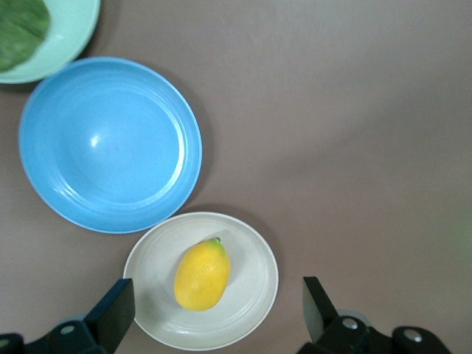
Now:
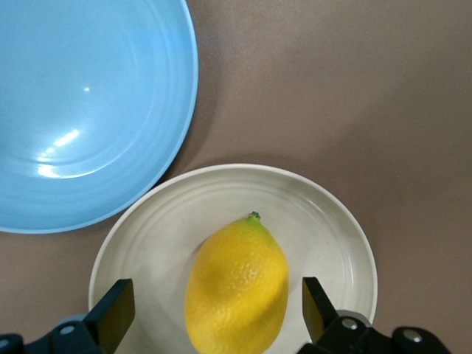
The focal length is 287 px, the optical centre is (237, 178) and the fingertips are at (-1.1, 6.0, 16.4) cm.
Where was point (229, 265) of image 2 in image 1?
[200, 263]
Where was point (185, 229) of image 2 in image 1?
[180, 240]
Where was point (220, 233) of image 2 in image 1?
[198, 246]
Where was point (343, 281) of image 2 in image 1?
[262, 280]
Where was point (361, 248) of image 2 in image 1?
[272, 264]
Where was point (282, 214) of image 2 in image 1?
[234, 239]
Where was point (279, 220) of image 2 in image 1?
[232, 242]
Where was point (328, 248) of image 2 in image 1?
[257, 261]
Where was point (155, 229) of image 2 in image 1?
[164, 239]
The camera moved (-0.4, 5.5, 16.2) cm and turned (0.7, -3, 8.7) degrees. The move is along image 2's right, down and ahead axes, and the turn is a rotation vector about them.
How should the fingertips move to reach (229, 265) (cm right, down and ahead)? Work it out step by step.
Match in image 1: (200, 263)
Lens distortion: small
With the camera's turn undone = (200, 263) rotated by (-0.7, 3, -8.7) degrees = (229, 270)
Disparity in y = 270 - 265 = 5 px, too small to triangulate
Depth ≈ 15.7 cm
Right of the camera = (x - centre x) * depth / focal length = (229 - 237) * 15.7 / 287 = -0.4 cm
Down from the camera = (y - centre y) * depth / focal length = (265 - 178) * 15.7 / 287 = 4.8 cm
From the fingertips = (right, down, depth) - fingertips = (-0.4, 4.8, 15.7) - (-1.1, 6.0, 16.4) = (0.7, -1.2, -0.7) cm
Would the fingertips close on that exact spot? maybe
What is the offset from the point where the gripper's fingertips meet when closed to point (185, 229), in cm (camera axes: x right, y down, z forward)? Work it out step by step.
Match in image 1: (180, 240)
Lens distortion: small
With the camera's turn undone = (180, 240) rotated by (-0.7, 3, -8.7) degrees = (205, 250)
Disparity in y = 250 - 229 = 21 px
Pixels from centre = 250 - 178 = 72 px
Depth = (focal length * move down - pixels from centre * move ahead) / disparity = (287 * 5.5 - 72 * 16.2) / 21 = (1578.5 - 1166.4) / 21 = 412.1 / 21 = 19.6 cm
Right of the camera = (x - centre x) * depth / focal length = (185 - 237) * 19.6 / 287 = -3.6 cm
Down from the camera = (y - centre y) * depth / focal length = (229 - 178) * 19.6 / 287 = 3.5 cm
From the fingertips = (right, down, depth) - fingertips = (-3.6, 3.5, 19.6) - (-1.1, 6.0, 16.4) = (-2.5, -2.5, 3.2) cm
Would the fingertips close on that exact spot? no
